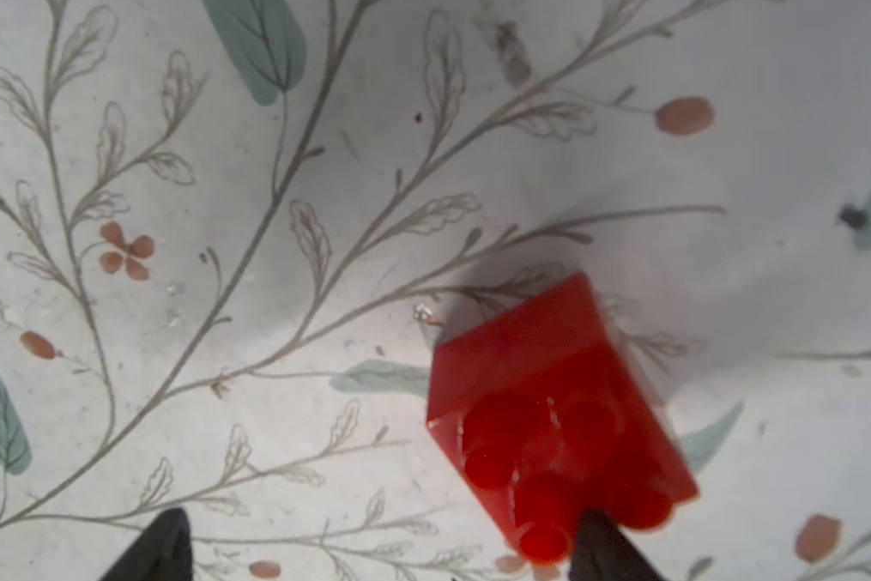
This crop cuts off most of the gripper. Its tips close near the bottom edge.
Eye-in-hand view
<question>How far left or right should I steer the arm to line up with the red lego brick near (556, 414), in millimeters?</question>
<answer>right: 25 millimeters</answer>
